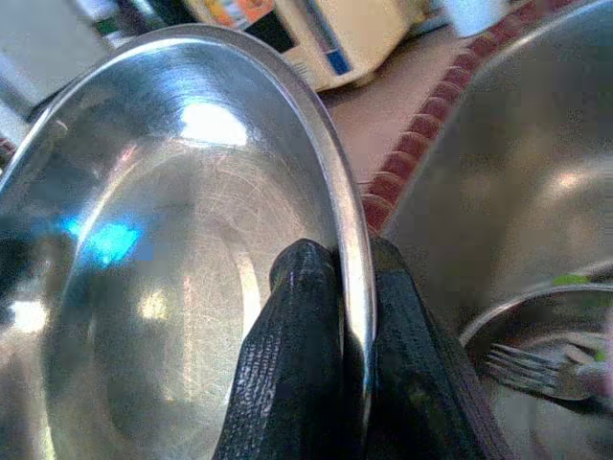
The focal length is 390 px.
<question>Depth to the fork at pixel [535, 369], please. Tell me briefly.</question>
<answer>Around 226 mm.</answer>
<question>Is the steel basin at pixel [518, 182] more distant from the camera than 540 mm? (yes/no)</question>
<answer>no</answer>
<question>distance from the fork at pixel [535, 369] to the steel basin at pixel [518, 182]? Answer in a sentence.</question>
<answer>I'd say 148 mm.</answer>
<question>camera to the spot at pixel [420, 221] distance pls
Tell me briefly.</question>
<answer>Roughly 247 mm from the viewpoint.</answer>
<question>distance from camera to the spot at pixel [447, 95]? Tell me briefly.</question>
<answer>Roughly 269 mm.</answer>
